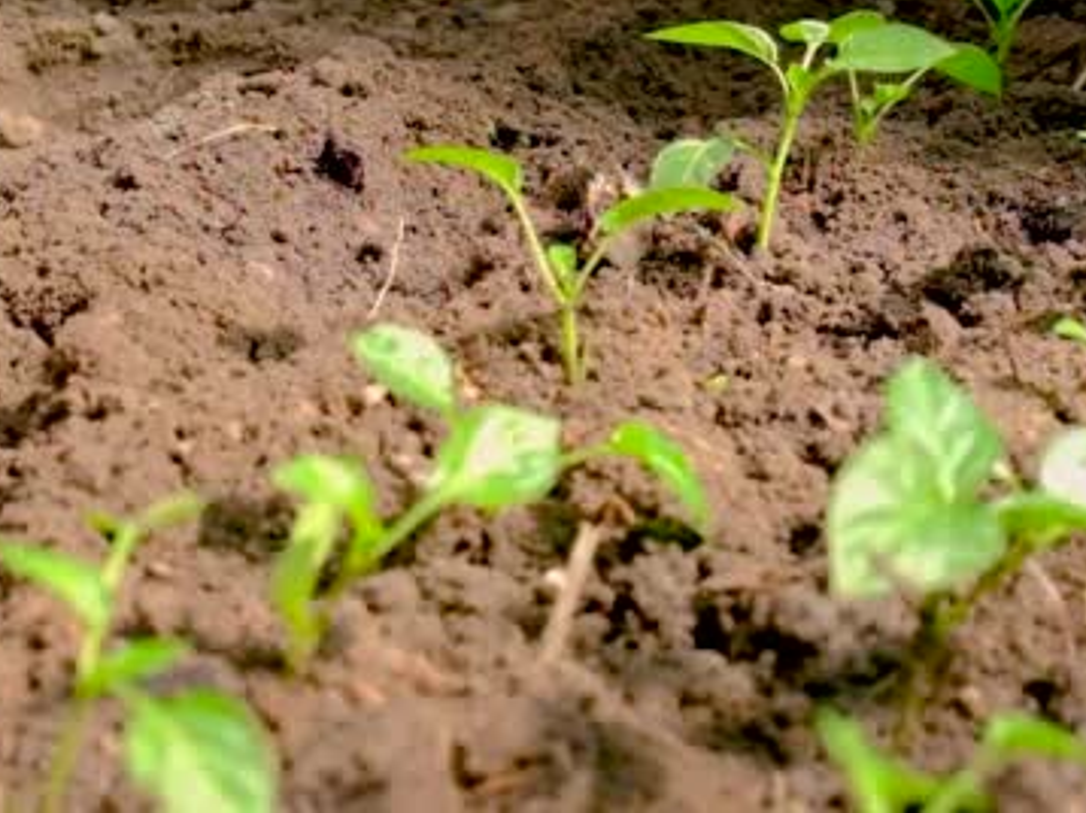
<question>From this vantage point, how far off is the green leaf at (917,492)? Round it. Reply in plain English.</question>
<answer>It's 70 cm away.</answer>
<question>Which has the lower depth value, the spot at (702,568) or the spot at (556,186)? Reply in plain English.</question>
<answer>the spot at (702,568)</answer>
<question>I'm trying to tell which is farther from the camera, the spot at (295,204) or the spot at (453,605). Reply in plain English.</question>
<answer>The spot at (295,204) sits farther back.</answer>
